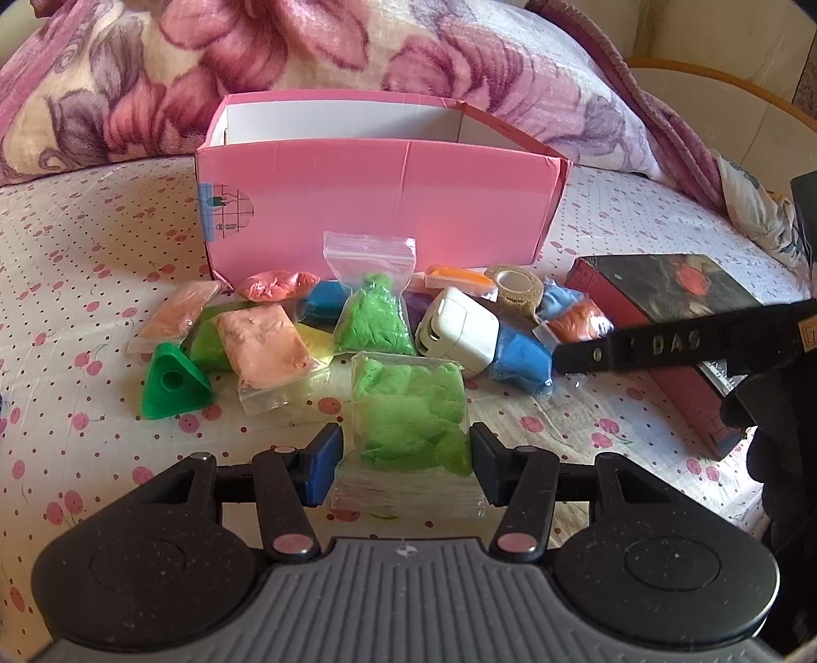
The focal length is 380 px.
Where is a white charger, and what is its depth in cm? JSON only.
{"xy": [458, 330], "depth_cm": 21.7}
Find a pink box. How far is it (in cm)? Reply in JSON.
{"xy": [290, 167], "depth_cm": 20.6}
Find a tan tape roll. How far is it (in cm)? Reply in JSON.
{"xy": [520, 288], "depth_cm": 26.6}
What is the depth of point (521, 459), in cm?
9.9
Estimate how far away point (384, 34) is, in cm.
40.7
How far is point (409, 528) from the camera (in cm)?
15.2
